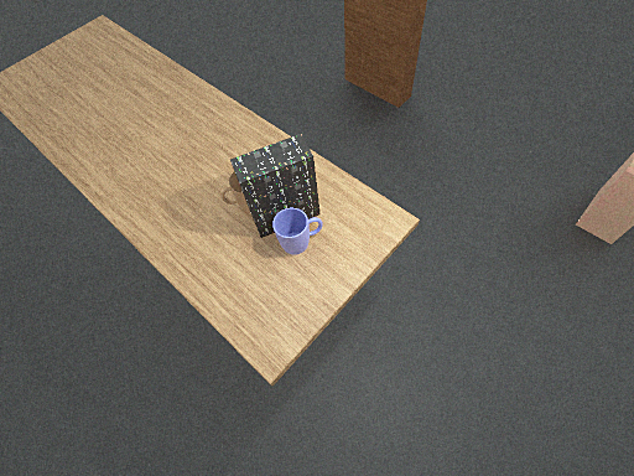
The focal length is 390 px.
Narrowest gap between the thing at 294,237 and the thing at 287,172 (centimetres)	1.0
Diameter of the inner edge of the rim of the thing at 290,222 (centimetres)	7.5
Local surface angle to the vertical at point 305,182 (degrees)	0
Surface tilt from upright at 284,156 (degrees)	90
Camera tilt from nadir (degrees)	30
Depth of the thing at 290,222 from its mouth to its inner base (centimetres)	9.4
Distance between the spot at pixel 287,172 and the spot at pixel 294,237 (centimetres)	14.5
